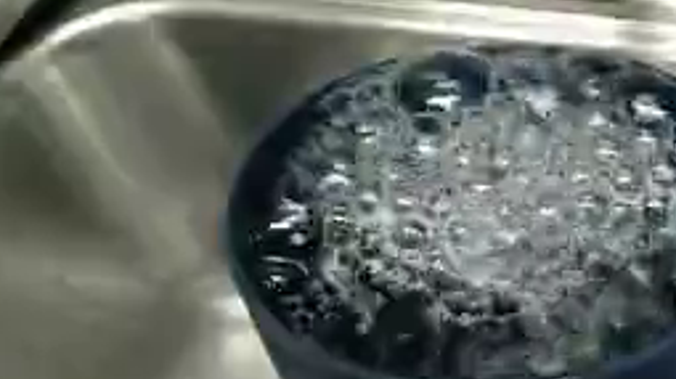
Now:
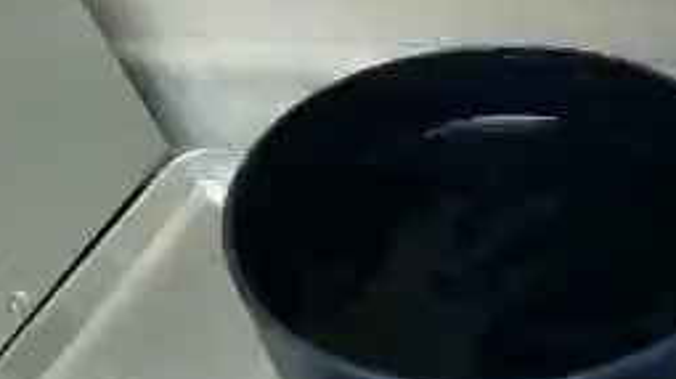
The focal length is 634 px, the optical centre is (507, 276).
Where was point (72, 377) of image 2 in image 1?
out of view
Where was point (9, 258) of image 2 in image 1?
out of view
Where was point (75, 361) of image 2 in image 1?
out of view
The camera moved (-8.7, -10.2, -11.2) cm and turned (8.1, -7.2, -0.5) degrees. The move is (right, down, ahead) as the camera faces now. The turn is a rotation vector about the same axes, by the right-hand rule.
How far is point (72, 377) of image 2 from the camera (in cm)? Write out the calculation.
Same point in image 1: out of view, so can't triangulate
Depth: about 42.2 cm
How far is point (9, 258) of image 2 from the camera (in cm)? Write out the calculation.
Same point in image 1: out of view, so can't triangulate
Depth: about 40.1 cm
